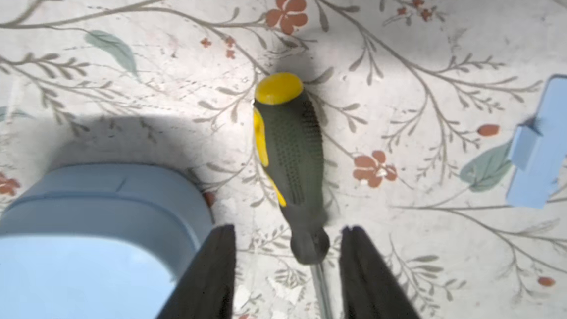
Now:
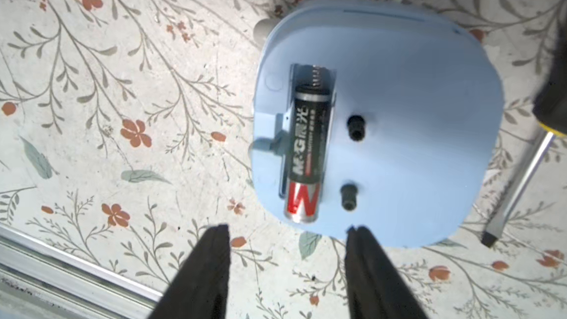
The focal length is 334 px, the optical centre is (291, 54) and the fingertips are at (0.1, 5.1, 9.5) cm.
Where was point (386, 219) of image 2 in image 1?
out of view
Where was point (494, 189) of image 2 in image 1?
[309, 301]
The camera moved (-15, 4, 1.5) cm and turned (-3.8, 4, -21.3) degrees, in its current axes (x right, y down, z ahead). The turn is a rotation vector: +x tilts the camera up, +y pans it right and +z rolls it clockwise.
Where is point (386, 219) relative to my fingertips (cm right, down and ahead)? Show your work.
Match in image 1: out of view, so can't triangulate
Estimated depth ~ 13.6 cm
Right of the camera ~ 3.9 cm
Down from the camera ~ 6.3 cm
From the fingertips = (right, down, depth) - fingertips = (3.9, 6.3, 13.6) - (0.1, 5.1, 9.5) = (3.8, 1.2, 4.1) cm
Between the fingers? no
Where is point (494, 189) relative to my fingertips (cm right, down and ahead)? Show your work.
Match in image 1: (309, 301)
Lens distortion: small
Without the rotation = (309, 301) rotated by (3.8, -4, 21.3) degrees = (202, 256)
Shift in x = 202 - 494 = -292 px
Pixels from centre = 202 - 291 = -89 px
Depth = (focal length * move right - pixels from centre * move ahead) / shift = (334 * (-15) - (-89) * 1.5) / (-292) = (-5010 - (-133.5)) / (-292) = -4876.5 / (-292) = 16.7 cm
Right of the camera ~ 10.2 cm
Down from the camera ~ 6.3 cm
From the fingertips = (right, down, depth) - fingertips = (10.2, 6.3, 16.7) - (0.1, 5.1, 9.5) = (10.1, 1.2, 7.2) cm
Between the fingers? no
